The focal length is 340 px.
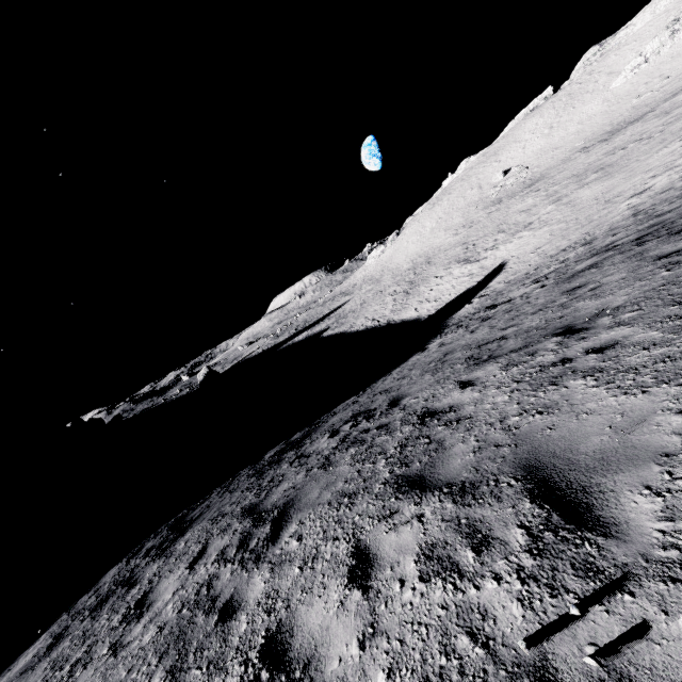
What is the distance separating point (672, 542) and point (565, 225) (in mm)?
30550

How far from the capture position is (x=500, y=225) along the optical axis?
136ft

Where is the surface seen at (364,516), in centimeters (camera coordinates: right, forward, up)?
(29, 410, -211)

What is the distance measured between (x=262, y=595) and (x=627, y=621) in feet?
11.7

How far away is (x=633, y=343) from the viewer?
4227 mm

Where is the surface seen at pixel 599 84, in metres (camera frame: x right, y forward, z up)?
(40.61, 53.59, 40.28)

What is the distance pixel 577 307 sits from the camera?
7227 mm

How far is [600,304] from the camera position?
6.42m

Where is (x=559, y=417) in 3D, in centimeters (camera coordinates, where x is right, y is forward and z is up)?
(240, 373, -83)

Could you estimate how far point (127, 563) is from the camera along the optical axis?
834cm

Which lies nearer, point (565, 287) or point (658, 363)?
point (658, 363)

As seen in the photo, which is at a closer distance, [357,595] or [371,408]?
[357,595]

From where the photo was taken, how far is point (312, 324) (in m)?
77.4

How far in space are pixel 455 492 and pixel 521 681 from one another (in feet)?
5.56

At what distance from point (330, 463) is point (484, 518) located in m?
4.21

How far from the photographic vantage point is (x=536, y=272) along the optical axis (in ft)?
64.8

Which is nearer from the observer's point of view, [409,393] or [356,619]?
[356,619]

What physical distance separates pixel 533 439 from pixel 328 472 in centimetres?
379

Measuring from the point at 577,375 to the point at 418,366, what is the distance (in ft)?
29.2

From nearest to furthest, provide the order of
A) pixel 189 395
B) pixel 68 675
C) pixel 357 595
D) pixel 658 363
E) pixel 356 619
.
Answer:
1. pixel 356 619
2. pixel 357 595
3. pixel 658 363
4. pixel 68 675
5. pixel 189 395

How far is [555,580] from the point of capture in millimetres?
2180

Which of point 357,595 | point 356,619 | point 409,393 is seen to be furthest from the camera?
point 409,393

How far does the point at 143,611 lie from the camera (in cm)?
534
